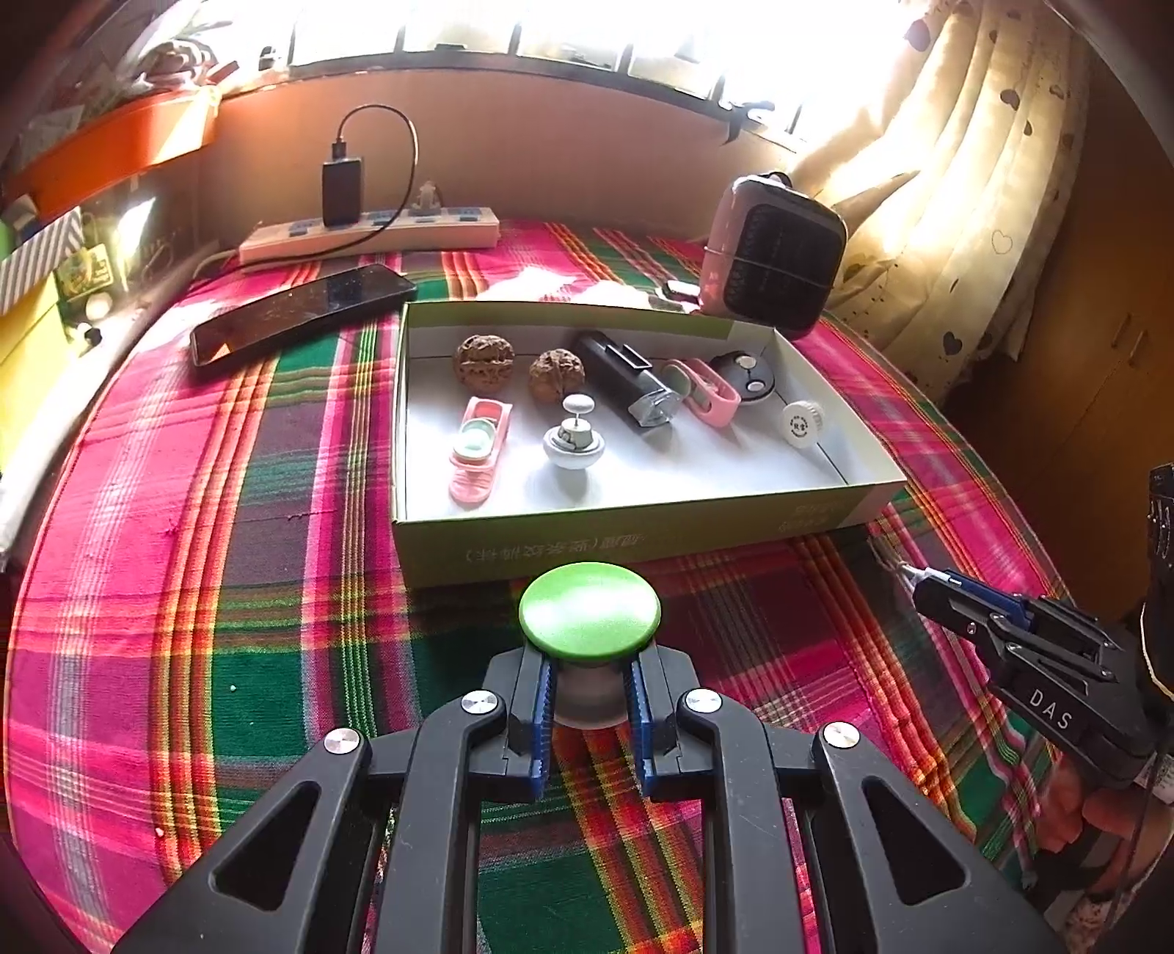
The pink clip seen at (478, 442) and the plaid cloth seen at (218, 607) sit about 11.9 centimetres from each other.
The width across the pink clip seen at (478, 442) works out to 1.7 centimetres.
